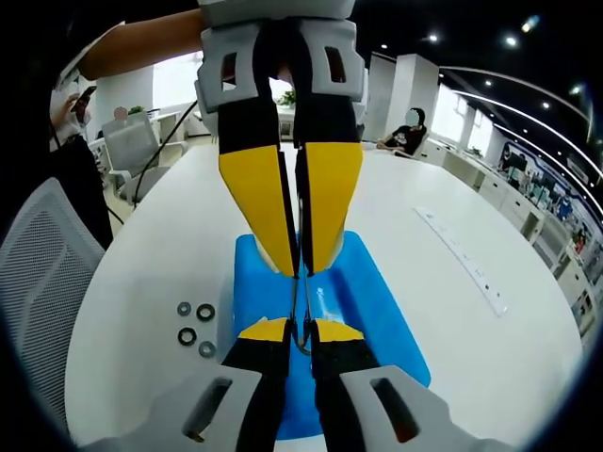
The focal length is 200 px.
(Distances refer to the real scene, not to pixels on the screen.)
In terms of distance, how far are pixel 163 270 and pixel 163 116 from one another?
14.030 feet

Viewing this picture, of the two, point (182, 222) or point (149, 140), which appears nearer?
point (182, 222)

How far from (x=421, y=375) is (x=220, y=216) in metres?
0.31

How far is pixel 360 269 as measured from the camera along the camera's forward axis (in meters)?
0.19

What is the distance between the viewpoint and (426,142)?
2.74 meters

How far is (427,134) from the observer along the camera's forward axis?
6.012 feet

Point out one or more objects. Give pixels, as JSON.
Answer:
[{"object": "tweezers", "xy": [306, 302]}]

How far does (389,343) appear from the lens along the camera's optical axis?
129mm

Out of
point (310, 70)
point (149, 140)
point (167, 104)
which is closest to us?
point (310, 70)

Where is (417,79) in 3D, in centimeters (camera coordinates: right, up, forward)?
(234.8, 309.1, 270.2)

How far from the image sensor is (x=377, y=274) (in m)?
0.16

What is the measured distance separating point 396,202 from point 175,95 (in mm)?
4971

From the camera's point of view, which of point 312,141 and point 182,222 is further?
point 182,222

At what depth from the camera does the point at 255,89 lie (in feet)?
0.20

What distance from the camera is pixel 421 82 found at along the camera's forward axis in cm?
273.7

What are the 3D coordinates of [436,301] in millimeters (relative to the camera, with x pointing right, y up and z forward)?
(167, -90, 198)

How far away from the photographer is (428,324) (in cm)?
17.3

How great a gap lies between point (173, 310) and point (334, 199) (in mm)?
189
